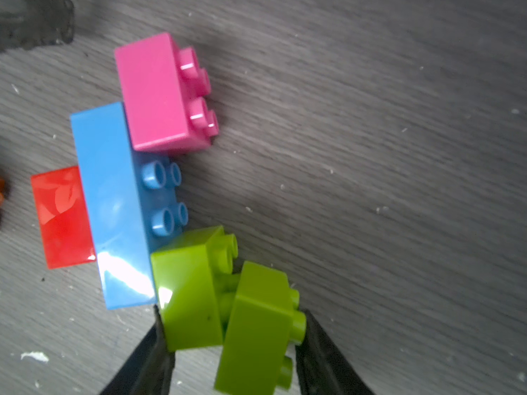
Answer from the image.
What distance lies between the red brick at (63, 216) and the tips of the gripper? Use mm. 85 mm
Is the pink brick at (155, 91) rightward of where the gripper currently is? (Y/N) N
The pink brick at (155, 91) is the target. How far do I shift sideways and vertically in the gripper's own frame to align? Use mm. left 29 mm, then up 79 mm
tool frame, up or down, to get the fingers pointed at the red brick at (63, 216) up
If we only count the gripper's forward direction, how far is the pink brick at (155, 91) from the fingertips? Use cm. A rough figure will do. 2 cm
